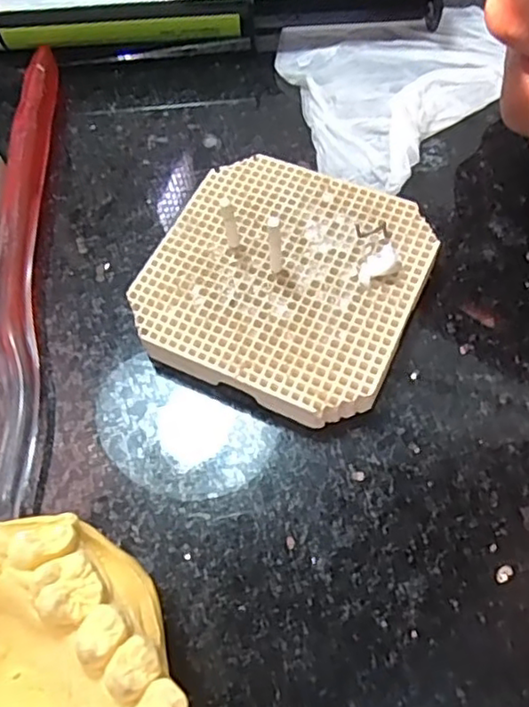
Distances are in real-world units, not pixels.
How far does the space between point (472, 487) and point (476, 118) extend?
4.56 inches

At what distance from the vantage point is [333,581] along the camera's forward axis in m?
0.135

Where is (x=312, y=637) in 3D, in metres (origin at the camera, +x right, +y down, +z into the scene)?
(0.010, 0.058, 0.131)

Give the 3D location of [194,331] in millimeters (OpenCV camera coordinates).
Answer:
(-17, -5, 154)

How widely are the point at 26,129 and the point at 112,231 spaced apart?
0.134ft

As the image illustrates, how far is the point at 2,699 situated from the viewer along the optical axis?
0.373 feet

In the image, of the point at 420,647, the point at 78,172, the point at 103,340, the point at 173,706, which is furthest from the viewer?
the point at 78,172

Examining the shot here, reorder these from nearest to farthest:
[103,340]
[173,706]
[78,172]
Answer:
[173,706], [103,340], [78,172]

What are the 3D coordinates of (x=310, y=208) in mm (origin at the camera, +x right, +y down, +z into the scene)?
(12, -38, 170)

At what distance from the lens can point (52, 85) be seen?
0.202m

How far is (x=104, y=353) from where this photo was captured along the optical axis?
0.539 feet

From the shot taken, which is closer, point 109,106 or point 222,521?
point 222,521

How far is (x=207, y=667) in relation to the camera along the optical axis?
0.422 ft

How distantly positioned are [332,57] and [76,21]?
0.272 ft

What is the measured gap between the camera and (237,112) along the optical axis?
0.667 ft

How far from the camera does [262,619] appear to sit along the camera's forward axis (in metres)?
0.132

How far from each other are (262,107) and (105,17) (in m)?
0.057

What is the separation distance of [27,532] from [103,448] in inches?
1.57

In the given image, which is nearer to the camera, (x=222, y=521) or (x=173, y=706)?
(x=173, y=706)

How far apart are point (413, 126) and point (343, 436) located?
0.100 metres

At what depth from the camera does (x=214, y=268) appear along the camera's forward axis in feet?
0.533

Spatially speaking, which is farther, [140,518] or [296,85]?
[296,85]

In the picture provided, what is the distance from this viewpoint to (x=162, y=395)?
0.517ft
